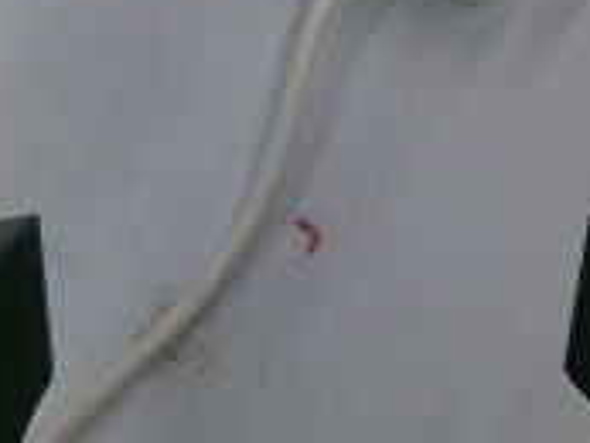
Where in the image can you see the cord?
(240,236)

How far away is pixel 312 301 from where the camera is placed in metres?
0.226

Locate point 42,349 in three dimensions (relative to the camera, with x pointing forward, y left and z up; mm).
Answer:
(111, 39, -20)

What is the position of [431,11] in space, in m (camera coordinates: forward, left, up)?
(0.226, -0.040, 0.062)

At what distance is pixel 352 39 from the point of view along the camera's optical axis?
0.226 meters

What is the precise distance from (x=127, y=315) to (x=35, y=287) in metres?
0.120

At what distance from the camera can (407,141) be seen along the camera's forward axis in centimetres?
22.6

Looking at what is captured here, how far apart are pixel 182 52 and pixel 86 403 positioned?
0.111 m

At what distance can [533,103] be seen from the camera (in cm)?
22.7

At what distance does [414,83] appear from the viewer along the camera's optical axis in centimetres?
22.6

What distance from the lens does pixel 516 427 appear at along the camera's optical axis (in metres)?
0.228

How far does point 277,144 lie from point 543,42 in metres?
0.085

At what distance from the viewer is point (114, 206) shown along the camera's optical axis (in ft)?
0.735

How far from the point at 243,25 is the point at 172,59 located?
0.024m

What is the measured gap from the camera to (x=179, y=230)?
8.84 inches
